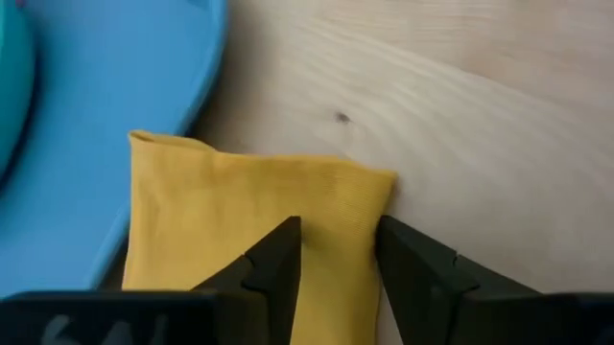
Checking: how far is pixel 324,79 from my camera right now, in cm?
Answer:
About 11.5 cm from the camera.
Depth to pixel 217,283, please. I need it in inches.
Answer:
2.4 in or so.
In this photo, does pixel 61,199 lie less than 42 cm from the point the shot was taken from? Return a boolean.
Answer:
True
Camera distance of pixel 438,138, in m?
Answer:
About 0.093 m.
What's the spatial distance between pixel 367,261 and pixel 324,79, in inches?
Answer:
Just about 2.6 in.
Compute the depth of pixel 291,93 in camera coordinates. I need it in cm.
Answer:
12.1 cm from the camera.
